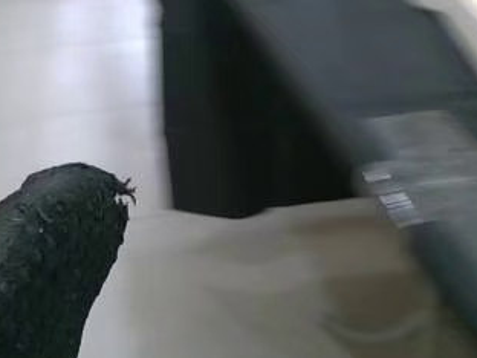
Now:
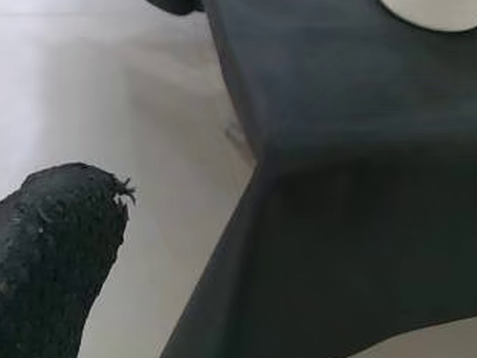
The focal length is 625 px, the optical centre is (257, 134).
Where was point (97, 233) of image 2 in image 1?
on the gripper
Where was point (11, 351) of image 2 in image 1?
on the gripper
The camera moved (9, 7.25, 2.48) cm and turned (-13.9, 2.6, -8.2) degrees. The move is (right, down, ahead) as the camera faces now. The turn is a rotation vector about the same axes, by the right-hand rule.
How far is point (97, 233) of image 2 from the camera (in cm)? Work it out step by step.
Same point in image 1: it moves with the camera, so can't triangulate
Depth by eye: about 9.0 cm
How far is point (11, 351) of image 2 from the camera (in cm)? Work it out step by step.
Same point in image 1: it moves with the camera, so can't triangulate
Depth by eye: about 6.5 cm
